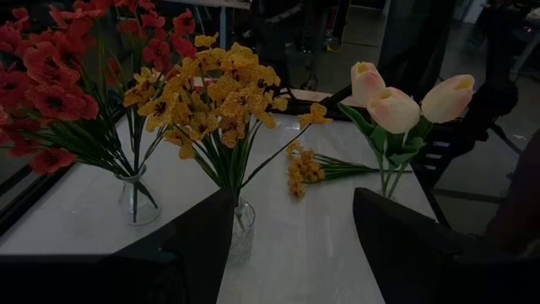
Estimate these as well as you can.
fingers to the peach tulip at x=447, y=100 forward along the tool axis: 12.7 cm
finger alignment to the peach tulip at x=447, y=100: 13.3 cm to the right and 2.1 cm up
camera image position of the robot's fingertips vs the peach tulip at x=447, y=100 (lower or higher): lower
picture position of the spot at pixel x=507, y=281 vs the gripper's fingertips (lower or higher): lower
